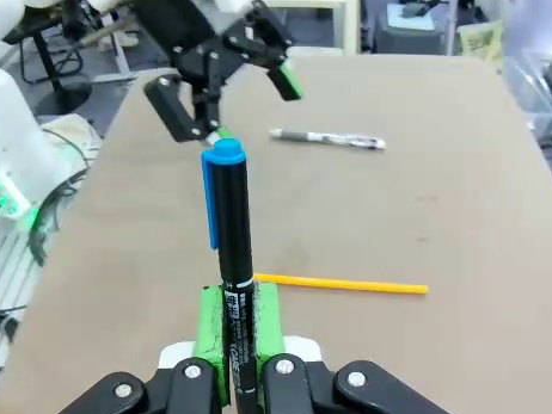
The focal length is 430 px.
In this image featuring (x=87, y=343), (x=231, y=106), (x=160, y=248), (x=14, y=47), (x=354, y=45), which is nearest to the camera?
(x=87, y=343)

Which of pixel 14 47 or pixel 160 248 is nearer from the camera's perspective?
pixel 160 248

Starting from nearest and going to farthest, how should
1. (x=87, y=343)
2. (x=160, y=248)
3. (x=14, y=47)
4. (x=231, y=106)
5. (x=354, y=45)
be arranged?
1. (x=87, y=343)
2. (x=160, y=248)
3. (x=231, y=106)
4. (x=354, y=45)
5. (x=14, y=47)

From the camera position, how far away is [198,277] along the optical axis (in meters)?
0.41

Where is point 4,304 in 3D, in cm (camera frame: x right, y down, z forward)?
(-41.4, 15.0, 56.0)

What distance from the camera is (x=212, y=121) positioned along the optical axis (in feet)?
1.12

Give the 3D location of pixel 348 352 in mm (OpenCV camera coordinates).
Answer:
(62, 122, 347)

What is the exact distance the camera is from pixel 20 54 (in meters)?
2.82

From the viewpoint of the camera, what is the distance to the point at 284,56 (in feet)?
1.27

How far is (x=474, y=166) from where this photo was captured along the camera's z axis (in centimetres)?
47.9

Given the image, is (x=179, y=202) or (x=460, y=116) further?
(x=460, y=116)

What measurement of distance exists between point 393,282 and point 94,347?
11.21 inches

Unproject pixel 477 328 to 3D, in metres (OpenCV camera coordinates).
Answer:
(0.181, 0.106, 0.348)

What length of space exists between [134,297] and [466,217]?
0.35m

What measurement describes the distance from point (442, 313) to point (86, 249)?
0.37 meters

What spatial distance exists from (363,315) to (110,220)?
296mm

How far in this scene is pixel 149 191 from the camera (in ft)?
1.62

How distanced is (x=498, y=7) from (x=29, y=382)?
2572 millimetres

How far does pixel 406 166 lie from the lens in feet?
1.60

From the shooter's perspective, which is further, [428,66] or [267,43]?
[428,66]

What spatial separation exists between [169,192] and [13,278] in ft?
1.10

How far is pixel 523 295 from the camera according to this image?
0.36m

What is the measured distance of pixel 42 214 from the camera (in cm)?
65.6
